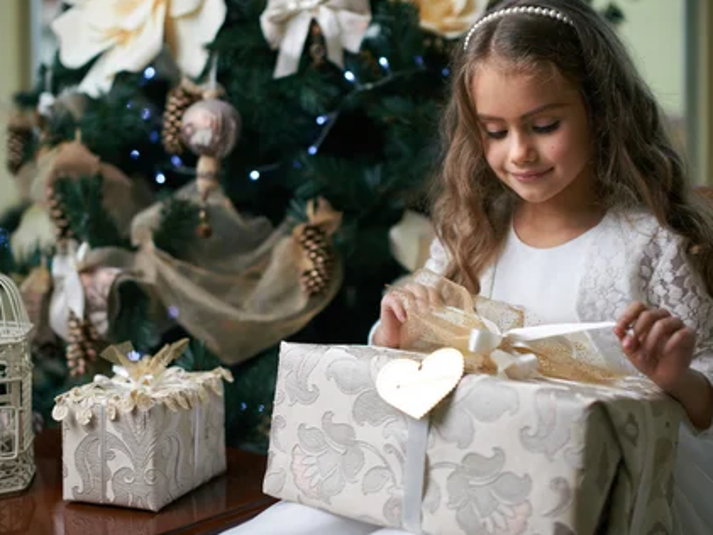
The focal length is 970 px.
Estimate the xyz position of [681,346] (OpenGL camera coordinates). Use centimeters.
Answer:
(34, -8, -103)

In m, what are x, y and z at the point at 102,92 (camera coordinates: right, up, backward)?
(-0.51, 0.35, -1.95)

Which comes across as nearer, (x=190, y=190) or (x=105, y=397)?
(x=105, y=397)

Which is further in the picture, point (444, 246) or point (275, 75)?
point (275, 75)

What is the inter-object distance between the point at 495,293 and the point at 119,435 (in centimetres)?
56

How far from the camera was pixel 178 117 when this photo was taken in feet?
6.06

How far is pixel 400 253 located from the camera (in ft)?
5.77

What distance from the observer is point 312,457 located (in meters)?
1.06

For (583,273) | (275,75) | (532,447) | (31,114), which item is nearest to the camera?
(532,447)

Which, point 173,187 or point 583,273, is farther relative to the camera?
point 173,187

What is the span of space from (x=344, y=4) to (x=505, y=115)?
62cm

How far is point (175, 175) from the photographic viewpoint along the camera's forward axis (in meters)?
2.03

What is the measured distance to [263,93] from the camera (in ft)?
5.91

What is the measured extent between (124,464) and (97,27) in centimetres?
105

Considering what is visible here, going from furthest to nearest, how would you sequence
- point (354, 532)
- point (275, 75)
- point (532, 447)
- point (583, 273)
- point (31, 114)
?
point (31, 114) > point (275, 75) > point (583, 273) > point (354, 532) > point (532, 447)

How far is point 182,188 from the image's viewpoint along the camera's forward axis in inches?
74.2

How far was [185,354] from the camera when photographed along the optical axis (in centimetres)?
164

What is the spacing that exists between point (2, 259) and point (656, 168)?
140 centimetres

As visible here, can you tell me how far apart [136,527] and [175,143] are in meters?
0.93

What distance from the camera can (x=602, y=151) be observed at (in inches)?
51.4

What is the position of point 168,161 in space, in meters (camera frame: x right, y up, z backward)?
(-0.39, 0.22, -2.02)

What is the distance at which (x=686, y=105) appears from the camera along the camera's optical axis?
2919 mm

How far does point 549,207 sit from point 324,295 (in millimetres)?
548
